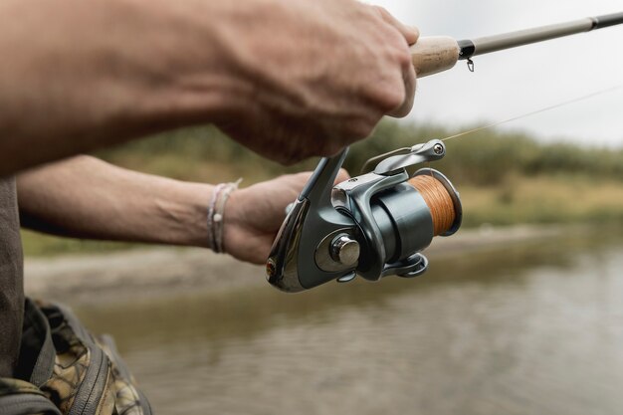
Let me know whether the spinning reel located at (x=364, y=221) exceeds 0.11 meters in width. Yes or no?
No
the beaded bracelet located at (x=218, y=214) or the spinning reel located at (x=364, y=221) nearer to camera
The spinning reel
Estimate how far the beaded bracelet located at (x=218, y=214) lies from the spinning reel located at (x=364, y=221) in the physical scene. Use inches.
6.3 inches
